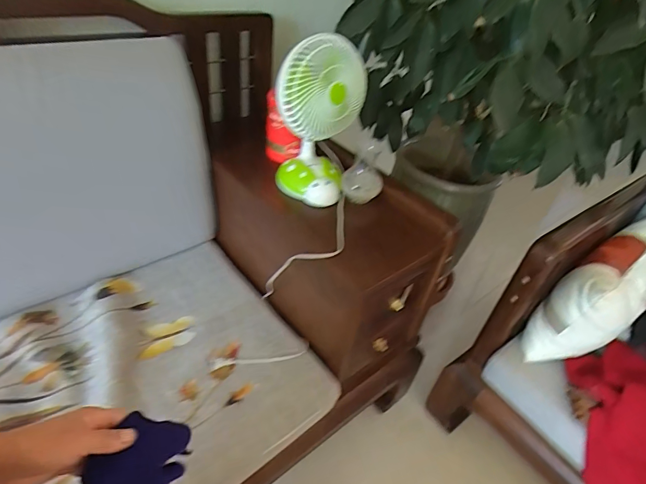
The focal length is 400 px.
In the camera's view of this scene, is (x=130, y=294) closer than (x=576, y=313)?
No

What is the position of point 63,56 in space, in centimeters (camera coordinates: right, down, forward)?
(-54.8, -39.2, 84.1)

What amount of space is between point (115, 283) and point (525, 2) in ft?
3.746

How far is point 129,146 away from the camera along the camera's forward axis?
100.5 centimetres

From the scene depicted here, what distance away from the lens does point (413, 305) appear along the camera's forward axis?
94.9cm

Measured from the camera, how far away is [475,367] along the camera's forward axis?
1.109m

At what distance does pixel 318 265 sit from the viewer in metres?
0.833

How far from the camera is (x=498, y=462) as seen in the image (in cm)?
121.5

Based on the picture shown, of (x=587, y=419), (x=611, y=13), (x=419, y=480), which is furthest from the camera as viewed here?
(x=419, y=480)

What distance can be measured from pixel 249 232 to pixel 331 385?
0.468 meters

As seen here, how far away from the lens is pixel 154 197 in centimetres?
112.7

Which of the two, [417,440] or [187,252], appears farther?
[417,440]

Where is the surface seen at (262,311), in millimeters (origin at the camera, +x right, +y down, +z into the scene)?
(-159, 182, 1049)

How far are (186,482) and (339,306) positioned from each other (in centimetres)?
42.1

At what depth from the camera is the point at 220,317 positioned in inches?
38.88

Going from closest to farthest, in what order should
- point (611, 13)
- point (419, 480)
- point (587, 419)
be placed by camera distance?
point (587, 419) → point (611, 13) → point (419, 480)

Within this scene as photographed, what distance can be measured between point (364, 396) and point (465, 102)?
2.918 ft

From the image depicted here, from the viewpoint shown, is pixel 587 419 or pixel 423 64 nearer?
pixel 587 419

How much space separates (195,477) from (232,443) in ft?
0.275

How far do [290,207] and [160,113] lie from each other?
37.0 cm

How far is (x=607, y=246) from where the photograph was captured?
106.8 centimetres

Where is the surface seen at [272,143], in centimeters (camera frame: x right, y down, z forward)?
(-13.5, -26.4, 106.6)

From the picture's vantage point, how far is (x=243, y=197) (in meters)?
1.105
